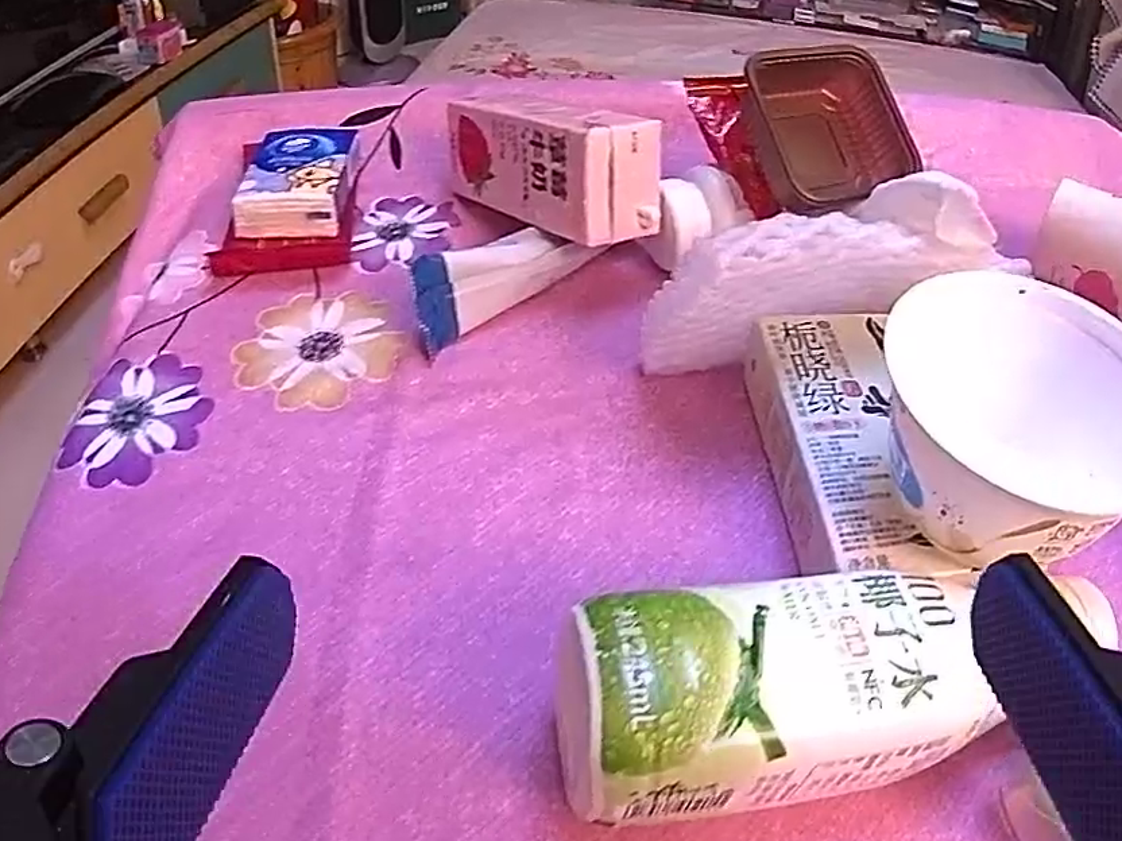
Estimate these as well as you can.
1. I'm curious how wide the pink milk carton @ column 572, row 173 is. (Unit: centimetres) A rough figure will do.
6cm
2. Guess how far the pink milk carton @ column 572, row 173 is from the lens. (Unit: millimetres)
362mm
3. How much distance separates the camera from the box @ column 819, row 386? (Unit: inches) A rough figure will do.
12in
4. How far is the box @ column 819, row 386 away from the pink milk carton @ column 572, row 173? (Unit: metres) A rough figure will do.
0.15m
